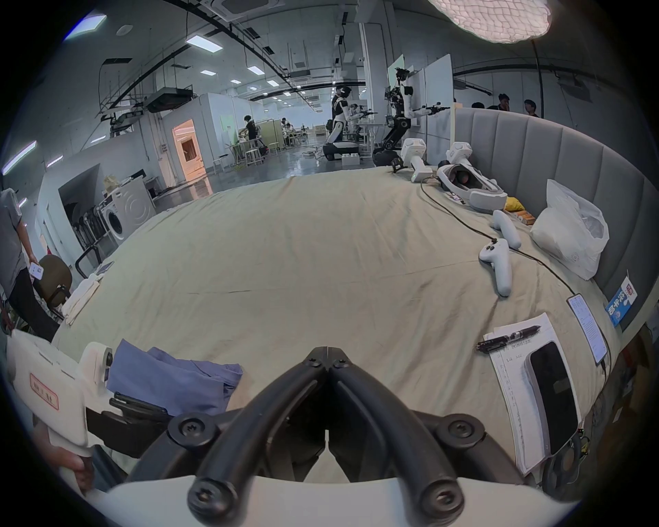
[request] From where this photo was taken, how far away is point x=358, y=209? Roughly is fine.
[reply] 52 centimetres.
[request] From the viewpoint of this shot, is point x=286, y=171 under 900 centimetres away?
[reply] Yes.
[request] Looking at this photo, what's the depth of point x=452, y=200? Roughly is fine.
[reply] 52 centimetres.
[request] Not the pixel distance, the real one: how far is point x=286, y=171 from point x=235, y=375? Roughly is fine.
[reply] 384 centimetres.
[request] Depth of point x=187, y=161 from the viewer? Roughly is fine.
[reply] 519 centimetres.
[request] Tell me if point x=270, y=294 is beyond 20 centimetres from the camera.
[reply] Yes.
